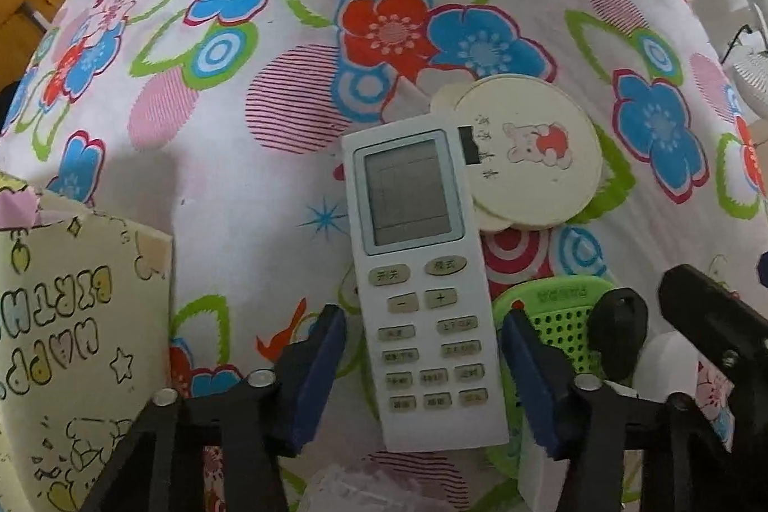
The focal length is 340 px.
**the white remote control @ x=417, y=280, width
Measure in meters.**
0.043 m

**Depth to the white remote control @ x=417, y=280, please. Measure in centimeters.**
11.1 cm

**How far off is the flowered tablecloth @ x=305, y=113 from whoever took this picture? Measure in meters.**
0.145 m

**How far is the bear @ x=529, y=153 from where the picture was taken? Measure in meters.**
0.139 m

